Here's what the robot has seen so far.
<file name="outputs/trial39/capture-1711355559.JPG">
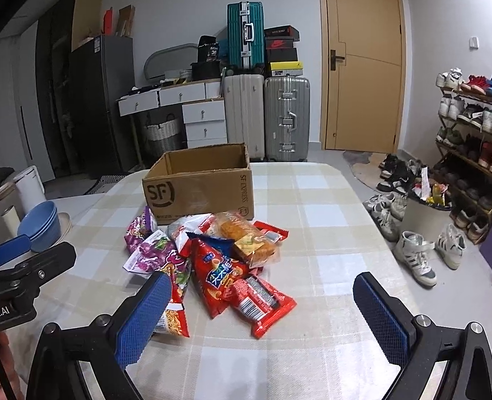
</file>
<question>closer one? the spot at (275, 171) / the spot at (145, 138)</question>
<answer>spot at (275, 171)</answer>
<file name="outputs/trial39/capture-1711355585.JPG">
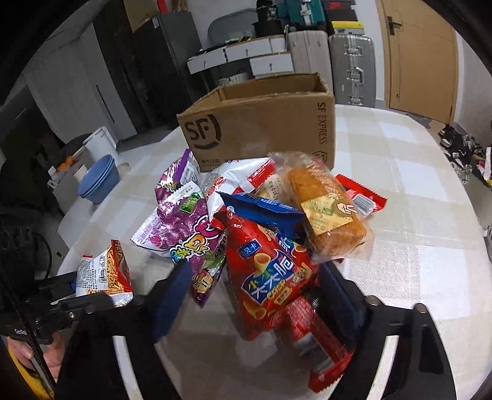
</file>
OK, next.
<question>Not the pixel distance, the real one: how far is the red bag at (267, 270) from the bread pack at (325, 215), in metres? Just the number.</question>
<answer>0.06</answer>
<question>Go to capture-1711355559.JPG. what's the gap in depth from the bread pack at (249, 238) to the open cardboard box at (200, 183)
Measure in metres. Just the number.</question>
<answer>0.09</answer>
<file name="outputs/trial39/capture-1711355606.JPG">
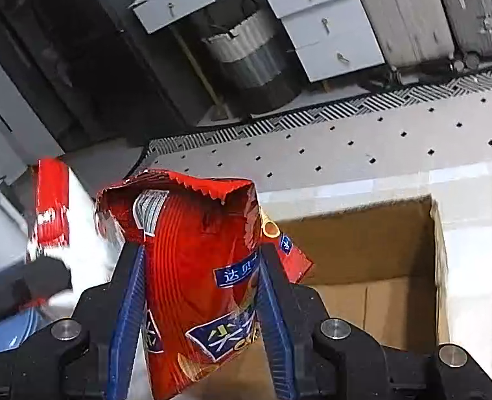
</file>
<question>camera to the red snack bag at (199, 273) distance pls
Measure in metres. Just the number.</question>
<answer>0.12</answer>
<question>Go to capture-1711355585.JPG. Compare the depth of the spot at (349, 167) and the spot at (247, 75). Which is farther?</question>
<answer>spot at (247, 75)</answer>
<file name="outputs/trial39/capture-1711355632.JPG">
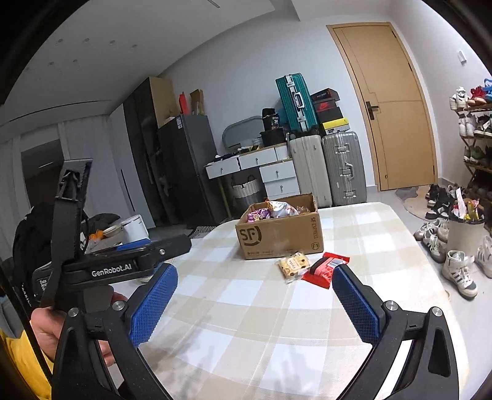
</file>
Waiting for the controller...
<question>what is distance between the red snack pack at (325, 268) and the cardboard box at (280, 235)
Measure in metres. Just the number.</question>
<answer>0.15</answer>
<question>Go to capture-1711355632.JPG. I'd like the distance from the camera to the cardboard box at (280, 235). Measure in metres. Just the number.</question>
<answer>0.47</answer>
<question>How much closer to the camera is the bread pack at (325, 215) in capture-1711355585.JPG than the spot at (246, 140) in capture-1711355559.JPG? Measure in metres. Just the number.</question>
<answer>2.07</answer>
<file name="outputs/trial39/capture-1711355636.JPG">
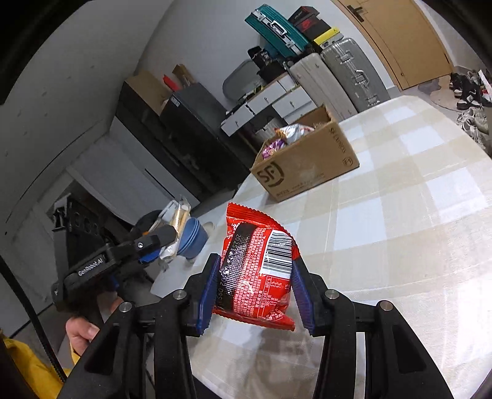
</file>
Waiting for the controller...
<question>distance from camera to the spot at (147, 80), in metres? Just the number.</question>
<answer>2.19</answer>
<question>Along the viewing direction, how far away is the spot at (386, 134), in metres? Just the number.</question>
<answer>0.33</answer>
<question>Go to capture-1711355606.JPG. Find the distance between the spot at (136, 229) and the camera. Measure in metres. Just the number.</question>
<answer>0.12</answer>
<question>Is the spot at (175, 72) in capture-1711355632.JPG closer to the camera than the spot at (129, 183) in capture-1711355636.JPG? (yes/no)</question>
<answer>Yes</answer>
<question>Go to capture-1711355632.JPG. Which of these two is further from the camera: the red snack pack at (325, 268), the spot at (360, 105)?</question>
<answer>spot at (360, 105)</answer>
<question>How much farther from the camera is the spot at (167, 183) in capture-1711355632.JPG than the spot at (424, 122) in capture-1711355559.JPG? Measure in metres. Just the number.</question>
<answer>0.95</answer>
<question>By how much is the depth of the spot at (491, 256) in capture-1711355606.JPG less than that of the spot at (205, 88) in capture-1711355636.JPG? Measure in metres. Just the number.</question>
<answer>2.04</answer>
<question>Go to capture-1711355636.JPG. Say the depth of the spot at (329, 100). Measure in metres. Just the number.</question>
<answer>1.67</answer>
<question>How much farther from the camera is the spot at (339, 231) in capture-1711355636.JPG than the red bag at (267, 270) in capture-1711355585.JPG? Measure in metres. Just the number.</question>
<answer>0.14</answer>
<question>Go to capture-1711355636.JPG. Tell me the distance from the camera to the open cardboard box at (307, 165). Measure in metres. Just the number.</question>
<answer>0.36</answer>
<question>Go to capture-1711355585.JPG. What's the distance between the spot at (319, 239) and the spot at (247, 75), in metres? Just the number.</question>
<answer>2.31</answer>
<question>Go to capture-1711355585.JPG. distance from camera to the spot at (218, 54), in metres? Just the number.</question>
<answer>1.52</answer>
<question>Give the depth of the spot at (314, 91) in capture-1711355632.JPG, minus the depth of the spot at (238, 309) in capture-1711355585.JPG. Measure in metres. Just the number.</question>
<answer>1.99</answer>
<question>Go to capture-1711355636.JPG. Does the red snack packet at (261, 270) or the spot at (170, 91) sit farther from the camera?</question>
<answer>spot at (170, 91)</answer>
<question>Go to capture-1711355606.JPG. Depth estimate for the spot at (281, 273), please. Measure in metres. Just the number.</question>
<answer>0.11</answer>
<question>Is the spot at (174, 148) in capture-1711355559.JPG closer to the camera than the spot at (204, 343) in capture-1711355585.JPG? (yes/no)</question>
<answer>No</answer>
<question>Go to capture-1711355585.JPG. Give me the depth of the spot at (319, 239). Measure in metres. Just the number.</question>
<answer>0.12</answer>
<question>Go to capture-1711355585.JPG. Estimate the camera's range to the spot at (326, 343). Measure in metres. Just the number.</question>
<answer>0.10</answer>
